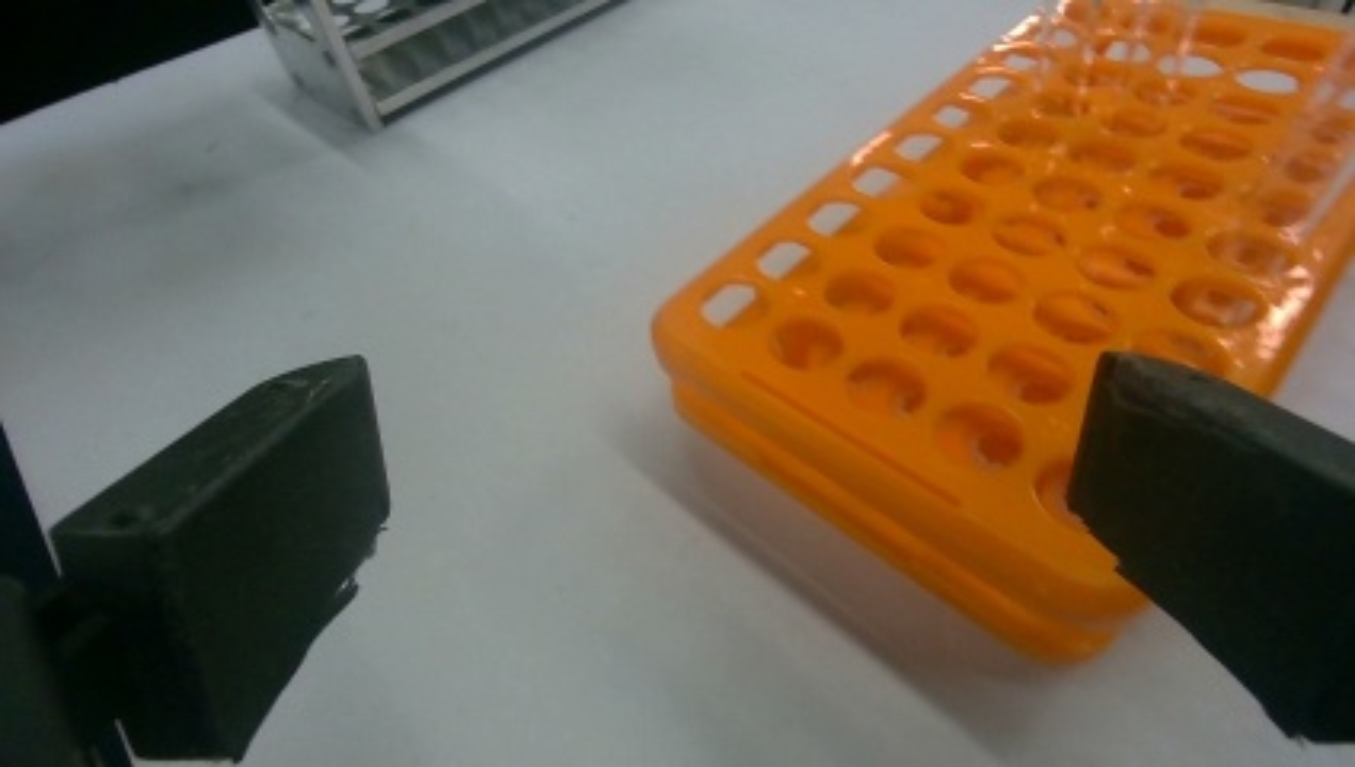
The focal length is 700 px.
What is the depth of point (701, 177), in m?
0.306
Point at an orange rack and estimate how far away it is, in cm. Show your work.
Position in the image: (1097, 202)
Opposite edges: (877, 137), (1251, 389)
Span in pixels = √((1251 − 877)² + (389 − 137)²) = 451 px
Physical span ≈ 12.3 cm
Distance from the camera = focal length × physical span ÷ span in pixels = 700 × 12.3 ÷ 451 = 19.1 cm
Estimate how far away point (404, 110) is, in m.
0.380
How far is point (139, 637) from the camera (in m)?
0.055
